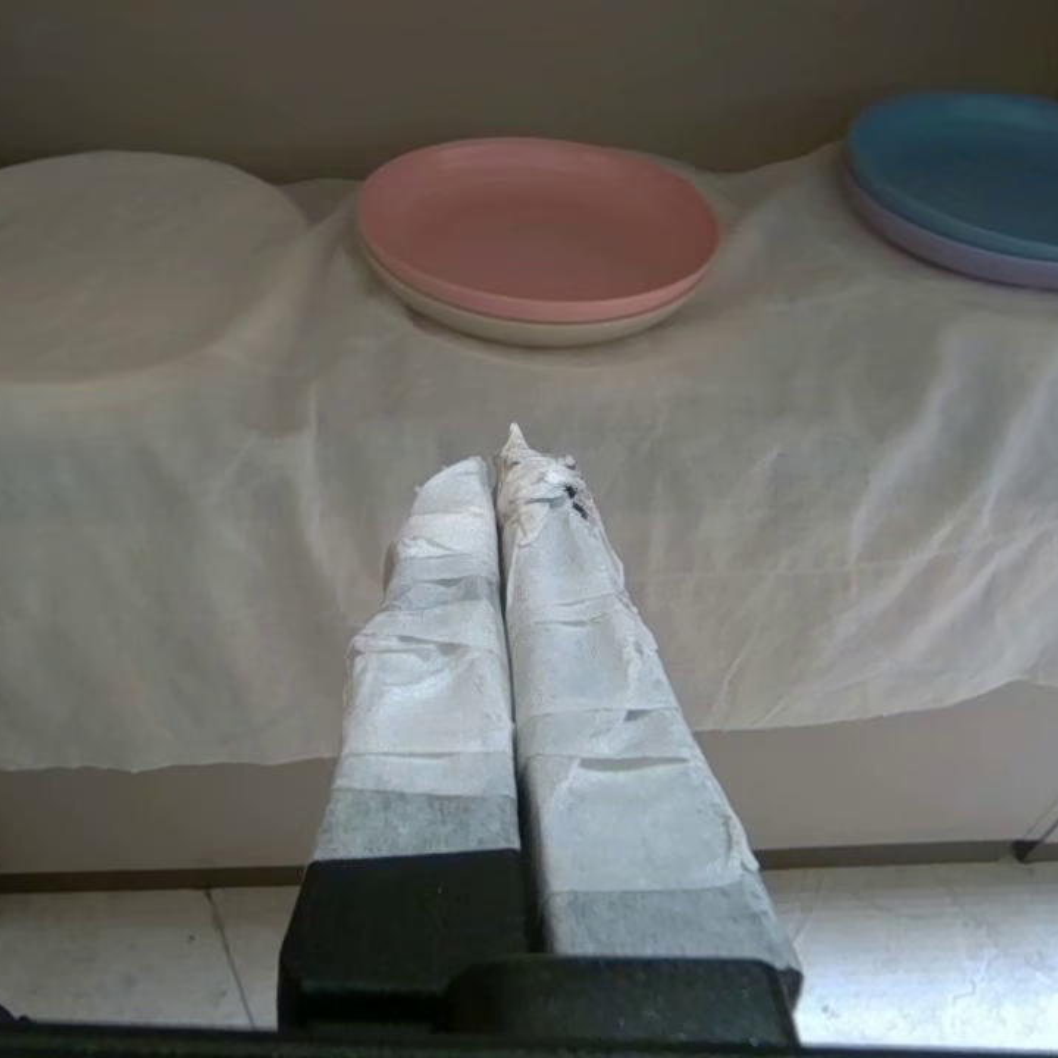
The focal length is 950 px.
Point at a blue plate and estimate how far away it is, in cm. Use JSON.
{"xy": [1017, 174], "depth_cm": 55.9}
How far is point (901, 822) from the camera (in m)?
0.694
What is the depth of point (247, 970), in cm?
69.6
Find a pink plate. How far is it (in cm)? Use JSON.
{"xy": [540, 229], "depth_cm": 52.7}
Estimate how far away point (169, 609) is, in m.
0.491
